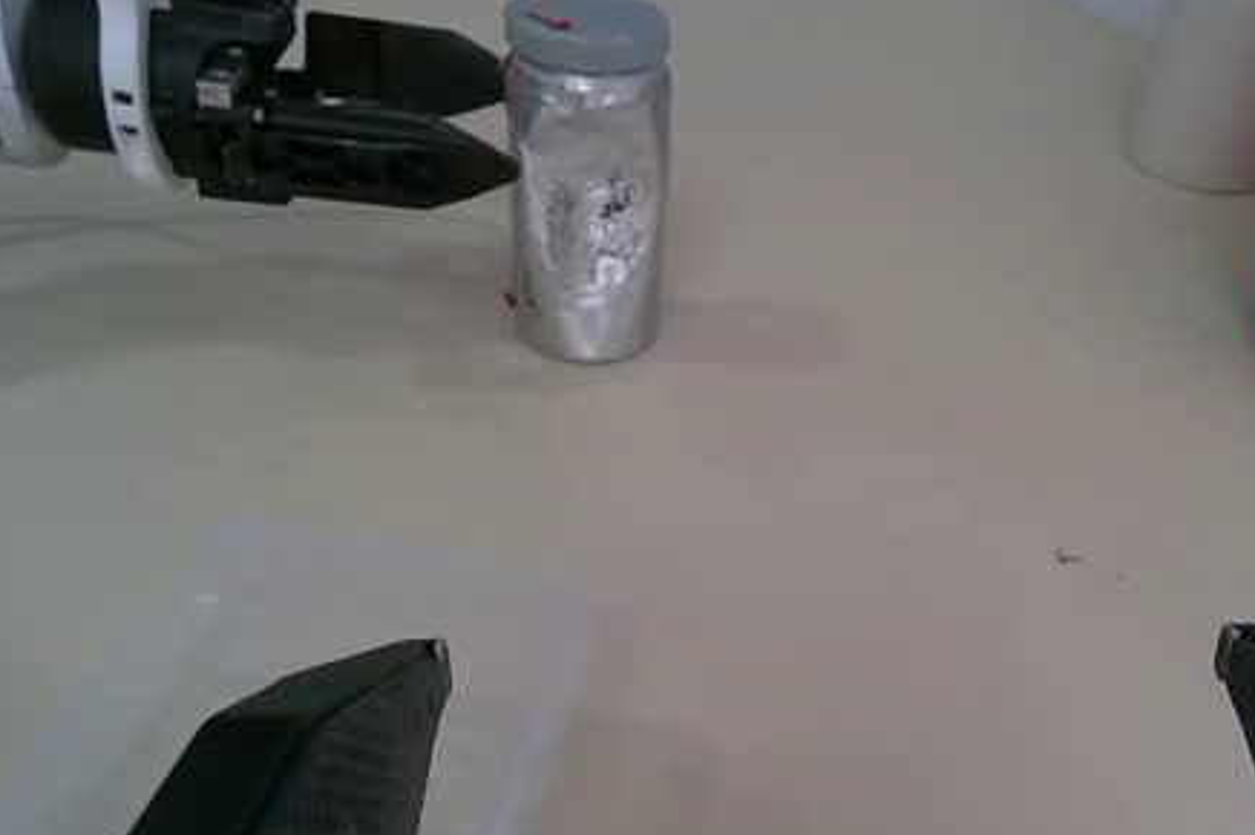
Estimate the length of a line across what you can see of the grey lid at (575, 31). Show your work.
Real size ~ 4.7 cm
Endpoints: (508, 31), (669, 31)
Size in the image = 669 - 508 = 161 px
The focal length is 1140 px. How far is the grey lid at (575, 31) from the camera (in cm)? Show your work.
Depth = focal length * real size / size in the image = 1140 * 4.7 / 161 = 33.3 cm
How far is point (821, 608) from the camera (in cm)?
30.4
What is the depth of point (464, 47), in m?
0.387
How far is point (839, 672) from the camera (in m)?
0.287
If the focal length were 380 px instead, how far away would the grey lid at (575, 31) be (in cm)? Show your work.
Depth = focal length * real size / size in the image = 380 * 4.7 / 161 = 11.1 cm
